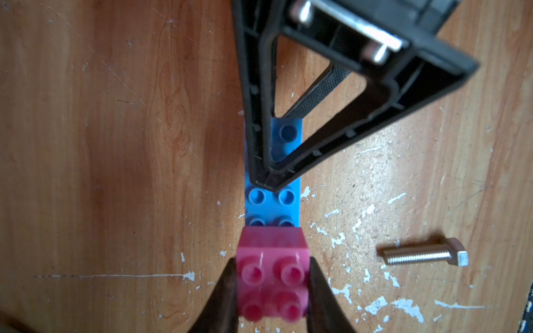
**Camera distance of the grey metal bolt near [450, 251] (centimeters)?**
About 16.9 centimeters.

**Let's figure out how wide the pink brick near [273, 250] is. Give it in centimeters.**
2.8 centimeters, roughly.

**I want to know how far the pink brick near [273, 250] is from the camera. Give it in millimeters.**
I'd say 76 millimeters.

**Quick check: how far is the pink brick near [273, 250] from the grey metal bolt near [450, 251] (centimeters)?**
Estimated: 19.2 centimeters.

